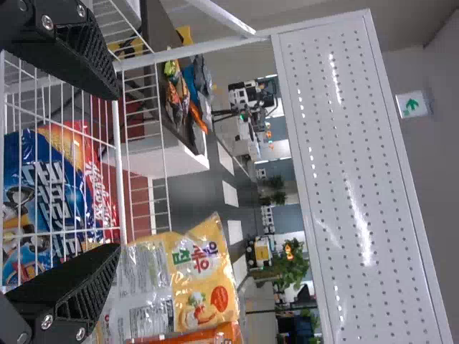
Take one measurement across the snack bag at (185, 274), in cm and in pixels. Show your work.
Real size: about 18.6 cm
Opposite edges: (117, 287), (231, 267)
Size in the image = sqrt((231 - 117)^2 + (287 - 267)^2) = 116 px
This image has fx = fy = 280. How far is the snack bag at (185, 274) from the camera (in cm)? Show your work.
Distance from the camera = focal length * real size / size in the image = 280 * 18.6 / 116 = 44.9 cm
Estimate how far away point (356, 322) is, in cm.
44.7
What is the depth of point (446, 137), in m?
2.303
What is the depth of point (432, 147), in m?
2.439
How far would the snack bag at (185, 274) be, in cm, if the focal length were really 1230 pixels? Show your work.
Distance from the camera = focal length * real size / size in the image = 1230 * 18.6 / 116 = 197.2 cm
